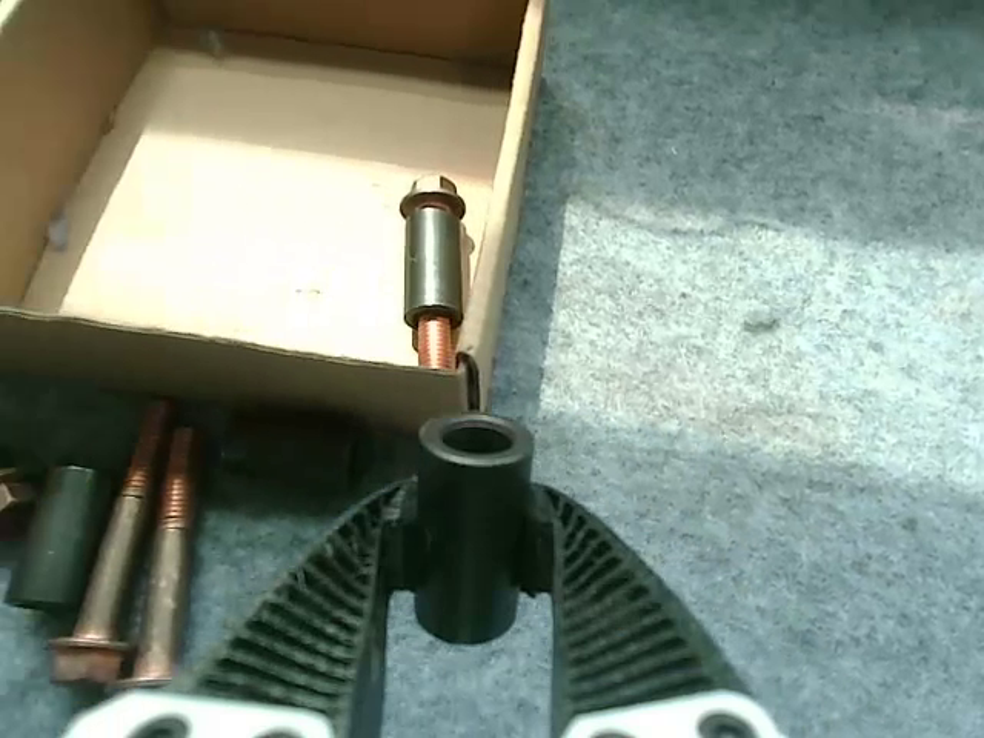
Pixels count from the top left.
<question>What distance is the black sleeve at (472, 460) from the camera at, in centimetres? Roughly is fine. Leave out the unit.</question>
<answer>10</answer>
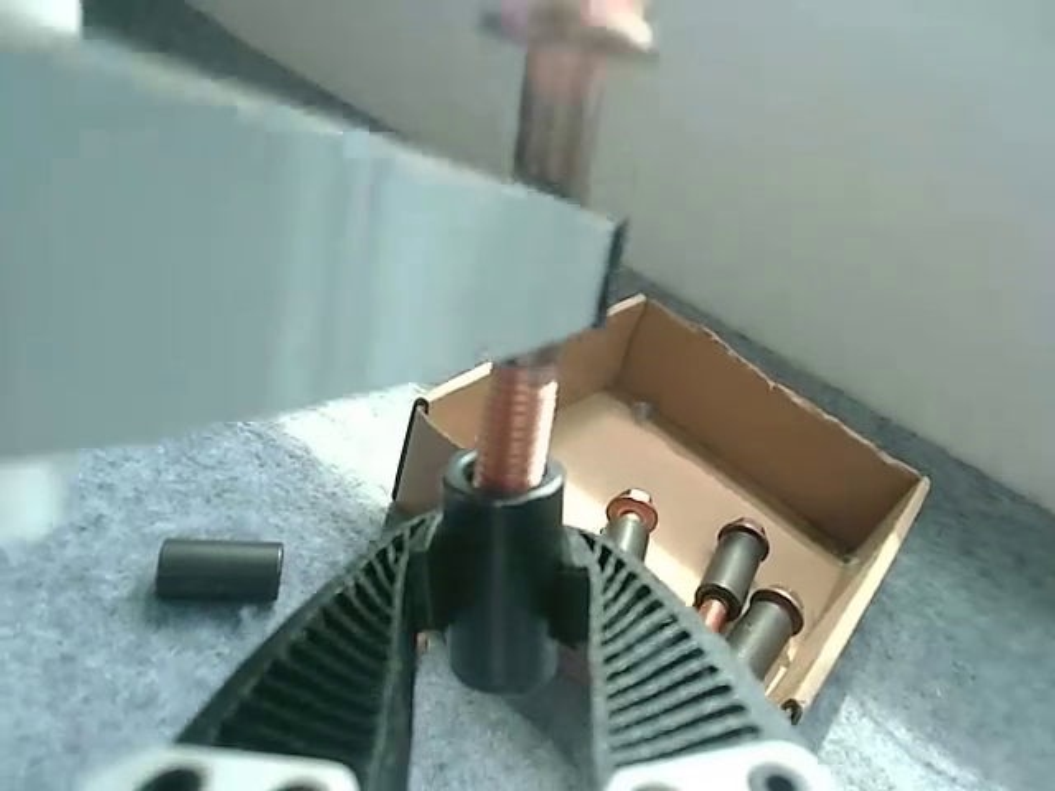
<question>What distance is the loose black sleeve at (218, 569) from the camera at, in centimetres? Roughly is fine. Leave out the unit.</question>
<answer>22</answer>
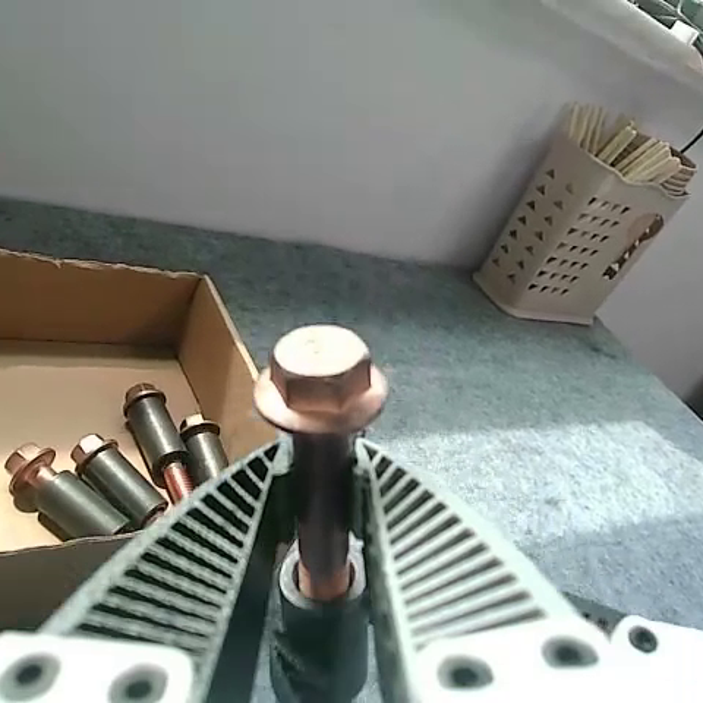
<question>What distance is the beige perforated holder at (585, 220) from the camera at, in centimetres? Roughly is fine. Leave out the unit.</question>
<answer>54</answer>
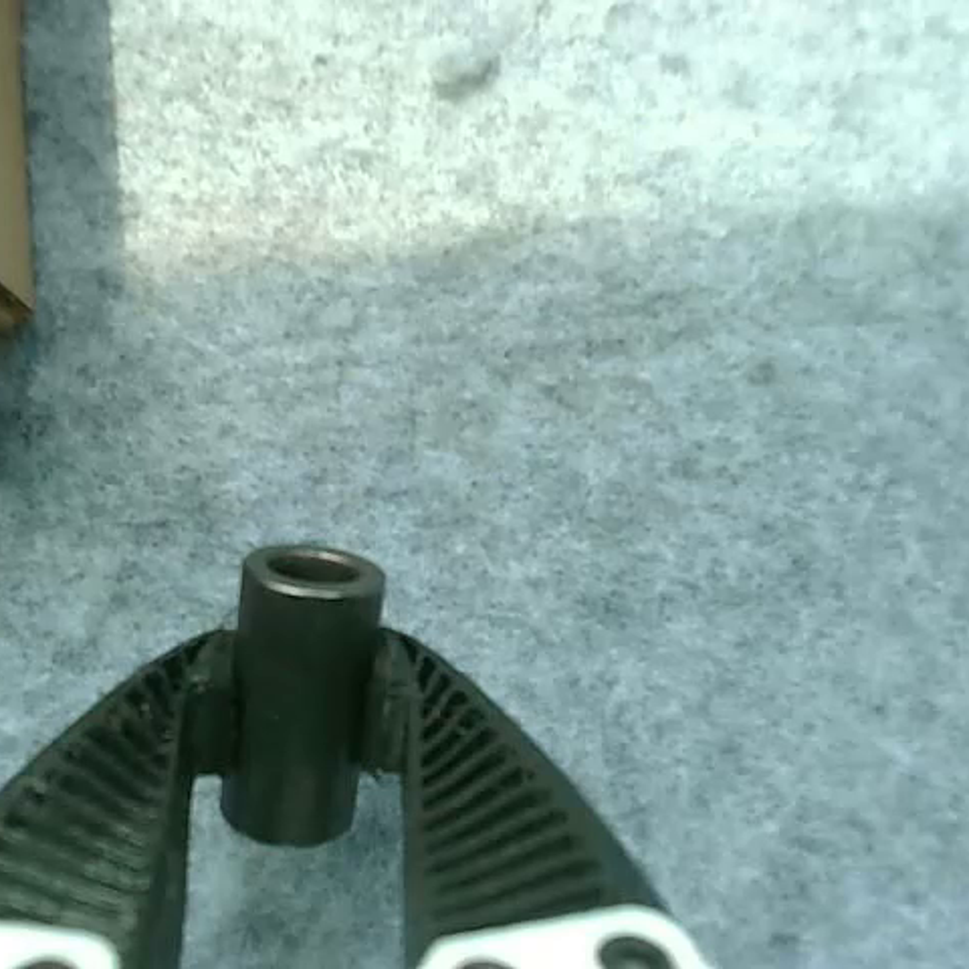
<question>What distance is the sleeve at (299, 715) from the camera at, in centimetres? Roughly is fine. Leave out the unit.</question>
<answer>11</answer>
